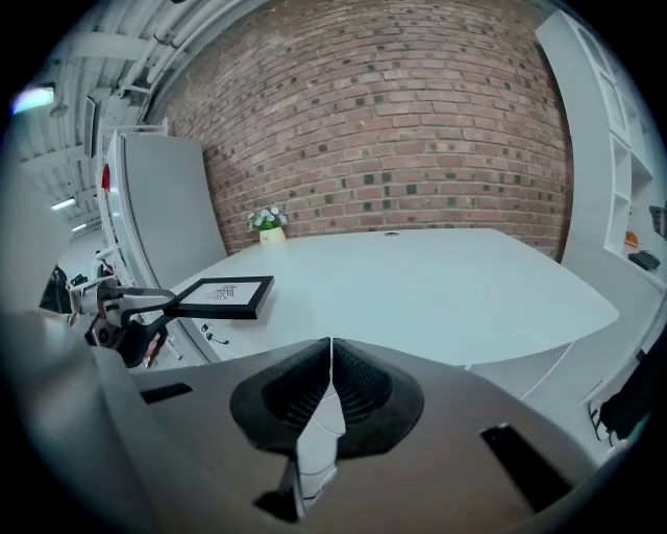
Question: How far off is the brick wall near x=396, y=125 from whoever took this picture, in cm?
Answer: 50.3 cm

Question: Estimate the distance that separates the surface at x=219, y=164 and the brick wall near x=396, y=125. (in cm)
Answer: 105.4 cm

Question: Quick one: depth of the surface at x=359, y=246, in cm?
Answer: 53.6 cm

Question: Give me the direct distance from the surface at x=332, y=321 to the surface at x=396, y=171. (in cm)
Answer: 65.8 cm

